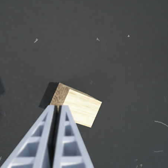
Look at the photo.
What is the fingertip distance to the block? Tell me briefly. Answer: Around 6.7 centimetres to the block.
